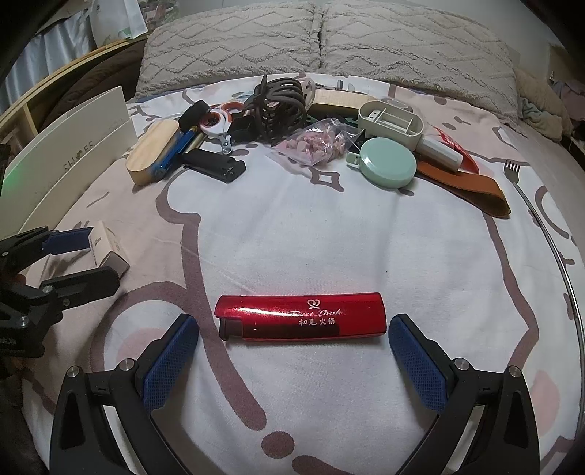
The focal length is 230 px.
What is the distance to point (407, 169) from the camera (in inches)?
6.00

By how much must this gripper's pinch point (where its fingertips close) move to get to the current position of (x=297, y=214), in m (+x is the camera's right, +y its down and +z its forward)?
(0.001, -0.060, 0.013)

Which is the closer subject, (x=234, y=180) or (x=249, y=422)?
(x=249, y=422)

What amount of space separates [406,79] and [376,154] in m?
0.490

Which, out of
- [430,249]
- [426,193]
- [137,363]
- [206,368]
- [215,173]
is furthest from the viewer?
[215,173]

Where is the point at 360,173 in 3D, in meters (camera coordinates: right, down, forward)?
(0.053, -0.064, 0.169)

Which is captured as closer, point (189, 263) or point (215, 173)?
point (189, 263)

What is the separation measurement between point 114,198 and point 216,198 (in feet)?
0.456

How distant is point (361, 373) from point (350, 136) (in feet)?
0.567

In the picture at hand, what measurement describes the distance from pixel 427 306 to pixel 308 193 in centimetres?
10.6

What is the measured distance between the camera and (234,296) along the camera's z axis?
4.04 inches

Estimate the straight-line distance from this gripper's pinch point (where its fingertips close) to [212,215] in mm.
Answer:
85

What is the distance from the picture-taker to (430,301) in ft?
0.328

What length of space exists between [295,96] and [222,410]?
0.239 meters

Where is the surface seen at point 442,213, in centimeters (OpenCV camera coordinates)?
(10.8, -2.8, 13.8)

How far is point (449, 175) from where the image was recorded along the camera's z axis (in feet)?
0.519

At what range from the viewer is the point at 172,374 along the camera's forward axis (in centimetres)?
7.3

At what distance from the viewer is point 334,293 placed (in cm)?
10.8

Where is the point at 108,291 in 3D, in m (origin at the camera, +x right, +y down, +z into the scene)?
(-0.109, 0.023, 0.098)

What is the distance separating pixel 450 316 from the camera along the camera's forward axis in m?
0.093

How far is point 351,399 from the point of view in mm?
77

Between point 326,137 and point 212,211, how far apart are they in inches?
4.35

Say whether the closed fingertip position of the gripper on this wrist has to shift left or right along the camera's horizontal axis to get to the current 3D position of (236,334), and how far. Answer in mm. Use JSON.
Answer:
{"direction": "left", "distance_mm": 27}

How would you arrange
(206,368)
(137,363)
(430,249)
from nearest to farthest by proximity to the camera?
1. (137,363)
2. (206,368)
3. (430,249)

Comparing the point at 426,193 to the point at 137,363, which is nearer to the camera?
the point at 137,363

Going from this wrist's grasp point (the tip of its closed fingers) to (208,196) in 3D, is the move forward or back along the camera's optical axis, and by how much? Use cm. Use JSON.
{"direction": "forward", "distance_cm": 3.1}

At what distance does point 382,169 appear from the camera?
15.5 centimetres
